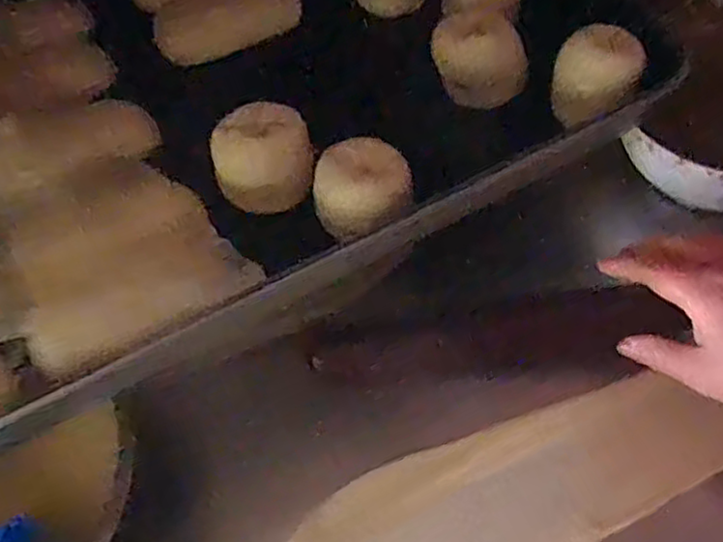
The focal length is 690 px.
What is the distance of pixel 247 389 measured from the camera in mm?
467

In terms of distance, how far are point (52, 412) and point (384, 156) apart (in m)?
0.234

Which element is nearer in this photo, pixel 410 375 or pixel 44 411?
pixel 44 411

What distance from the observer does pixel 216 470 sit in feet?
1.469

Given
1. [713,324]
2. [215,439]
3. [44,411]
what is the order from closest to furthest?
[713,324], [44,411], [215,439]

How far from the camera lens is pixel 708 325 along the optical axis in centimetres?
36.7

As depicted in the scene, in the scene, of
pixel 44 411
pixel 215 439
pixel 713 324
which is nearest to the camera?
pixel 713 324

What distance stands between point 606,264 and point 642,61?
0.134m

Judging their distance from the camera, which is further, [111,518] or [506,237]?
[506,237]

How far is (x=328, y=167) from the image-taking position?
1.343ft

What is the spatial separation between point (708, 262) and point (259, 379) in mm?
292

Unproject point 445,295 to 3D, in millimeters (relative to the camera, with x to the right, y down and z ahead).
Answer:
(59, 17, 473)

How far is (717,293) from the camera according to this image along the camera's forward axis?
367 mm

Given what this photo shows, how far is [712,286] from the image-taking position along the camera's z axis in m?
0.370

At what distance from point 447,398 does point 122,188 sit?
247 mm

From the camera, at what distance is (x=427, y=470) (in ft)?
1.527

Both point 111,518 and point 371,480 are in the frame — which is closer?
point 111,518

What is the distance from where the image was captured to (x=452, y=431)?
18.57 inches

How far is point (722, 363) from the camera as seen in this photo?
1.197ft

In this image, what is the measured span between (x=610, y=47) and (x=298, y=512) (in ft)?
1.192

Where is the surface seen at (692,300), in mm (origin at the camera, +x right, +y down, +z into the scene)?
(189, 16, 373)

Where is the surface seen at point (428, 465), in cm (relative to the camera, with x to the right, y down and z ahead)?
(4.7, 13.4, 46.7)

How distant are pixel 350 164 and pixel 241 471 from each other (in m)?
0.209
